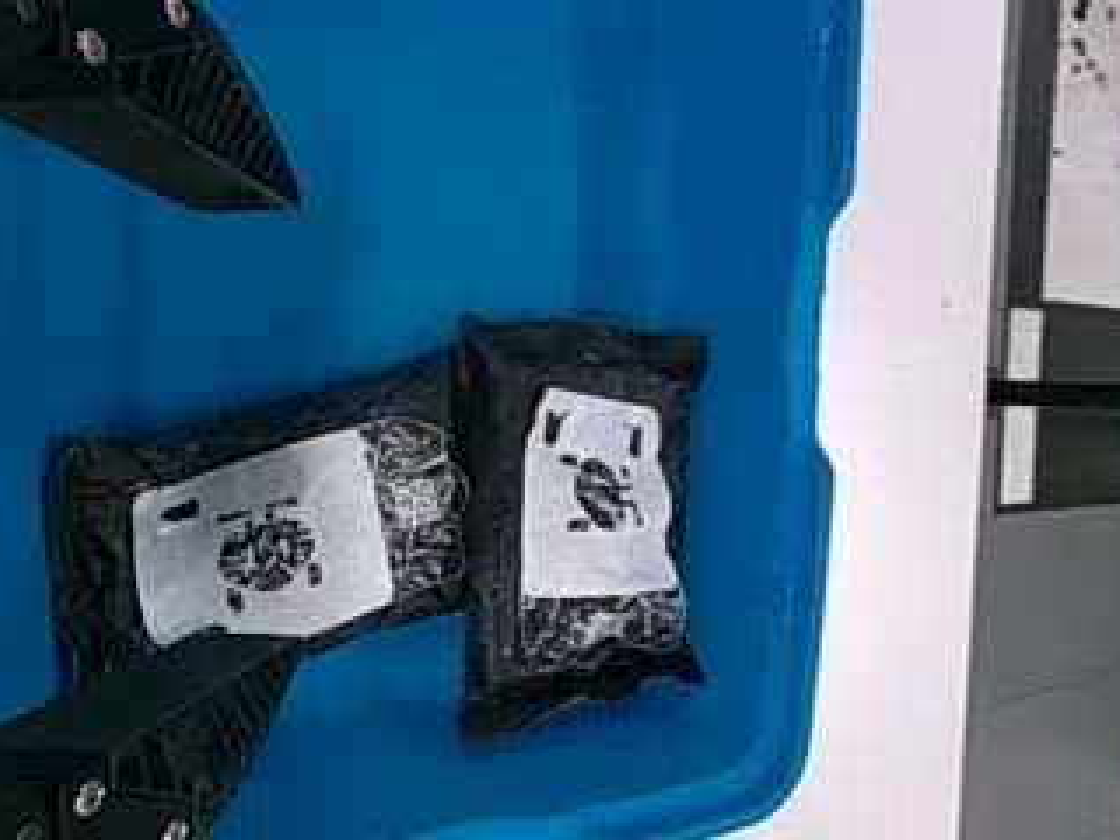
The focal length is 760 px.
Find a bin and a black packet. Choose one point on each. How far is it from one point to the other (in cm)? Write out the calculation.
Bin: pixel (572, 159), depth ≈ 27.9 cm
Black packet: pixel (575, 390), depth ≈ 24.5 cm
Offset in the image plane ≈ 8.6 cm
Depth offset = 27.9 − 24.5 = 3.4 cm
Total distance = √(offset in the image plane² + depth offset²) = √(8.6² + 3.4²) = 9.2 cm
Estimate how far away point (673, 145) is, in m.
0.288
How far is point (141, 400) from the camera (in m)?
0.221
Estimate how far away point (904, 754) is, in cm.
38.2
